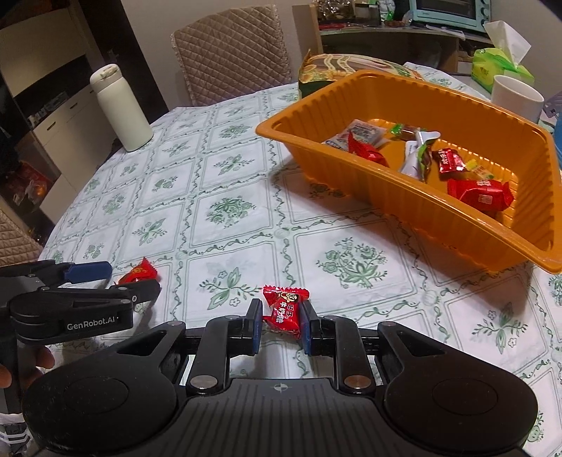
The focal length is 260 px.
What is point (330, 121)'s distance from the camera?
277 millimetres

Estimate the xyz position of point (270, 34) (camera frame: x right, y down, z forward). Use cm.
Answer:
(-3.6, -79.1, 77.1)

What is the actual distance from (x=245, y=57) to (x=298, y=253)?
0.98 metres

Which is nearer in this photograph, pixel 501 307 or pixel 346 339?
pixel 346 339

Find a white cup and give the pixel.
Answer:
(515, 98)

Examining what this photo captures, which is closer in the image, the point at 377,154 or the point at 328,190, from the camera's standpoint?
the point at 377,154

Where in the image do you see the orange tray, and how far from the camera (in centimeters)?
(457,225), 15.0 centimeters

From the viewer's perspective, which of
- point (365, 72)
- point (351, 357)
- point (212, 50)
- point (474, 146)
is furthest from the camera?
point (212, 50)

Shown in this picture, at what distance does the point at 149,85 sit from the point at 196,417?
315.6cm

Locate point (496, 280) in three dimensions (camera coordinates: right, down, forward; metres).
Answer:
(0.173, 0.030, 0.156)

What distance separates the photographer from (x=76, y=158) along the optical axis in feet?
5.68

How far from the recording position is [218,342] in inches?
3.00

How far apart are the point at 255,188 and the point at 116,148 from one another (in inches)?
107.55

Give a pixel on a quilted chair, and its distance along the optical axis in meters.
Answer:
(232, 53), 0.822 meters

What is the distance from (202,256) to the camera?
9.23 inches

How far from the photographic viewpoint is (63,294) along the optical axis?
0.12 m

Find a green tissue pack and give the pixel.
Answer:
(499, 63)

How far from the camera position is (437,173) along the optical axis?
233 millimetres

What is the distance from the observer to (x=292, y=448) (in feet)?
0.12

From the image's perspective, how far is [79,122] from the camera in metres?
1.73

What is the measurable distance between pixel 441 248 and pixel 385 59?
4.265 feet
